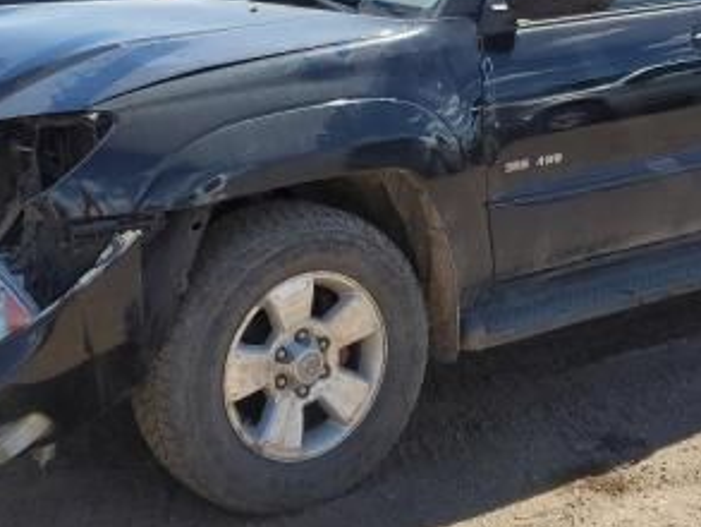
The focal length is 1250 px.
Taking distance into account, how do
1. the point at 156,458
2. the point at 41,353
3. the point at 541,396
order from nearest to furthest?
the point at 41,353 < the point at 156,458 < the point at 541,396

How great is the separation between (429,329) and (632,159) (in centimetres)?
89

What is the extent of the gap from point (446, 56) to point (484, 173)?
0.37 m

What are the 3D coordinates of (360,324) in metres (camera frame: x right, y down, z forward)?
(0.03, 0.17, 3.54)

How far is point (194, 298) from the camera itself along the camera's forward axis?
322 cm

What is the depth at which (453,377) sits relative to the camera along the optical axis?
458cm

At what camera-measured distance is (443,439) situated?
4066 mm

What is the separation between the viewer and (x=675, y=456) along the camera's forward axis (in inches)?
155

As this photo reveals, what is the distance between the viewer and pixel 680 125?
4.15 meters

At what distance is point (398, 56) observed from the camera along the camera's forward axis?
3.50 meters

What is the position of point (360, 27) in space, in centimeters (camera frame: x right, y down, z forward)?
(3, -69, 362)

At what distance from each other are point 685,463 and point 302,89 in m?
1.70

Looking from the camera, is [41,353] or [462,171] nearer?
[41,353]

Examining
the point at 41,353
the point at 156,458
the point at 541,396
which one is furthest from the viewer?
the point at 541,396

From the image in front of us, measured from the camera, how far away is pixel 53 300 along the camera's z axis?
308 cm

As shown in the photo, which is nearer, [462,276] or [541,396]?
[462,276]

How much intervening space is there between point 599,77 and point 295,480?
1560 mm

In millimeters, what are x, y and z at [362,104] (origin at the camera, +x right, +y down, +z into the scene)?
(33, -436, 3402)

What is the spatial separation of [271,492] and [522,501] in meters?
0.75

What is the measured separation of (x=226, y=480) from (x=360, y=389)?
47 centimetres

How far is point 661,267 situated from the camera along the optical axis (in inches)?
170

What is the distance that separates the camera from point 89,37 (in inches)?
139

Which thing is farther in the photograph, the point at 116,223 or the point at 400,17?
the point at 400,17
